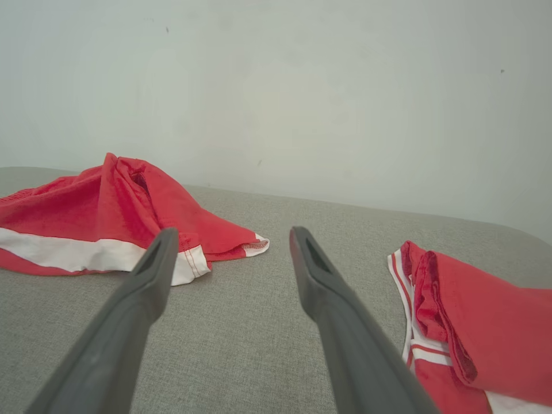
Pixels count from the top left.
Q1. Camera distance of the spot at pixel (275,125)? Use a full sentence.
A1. The spot at pixel (275,125) has a depth from the camera of 22.2 in.

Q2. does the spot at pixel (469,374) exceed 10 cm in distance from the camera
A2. Yes.

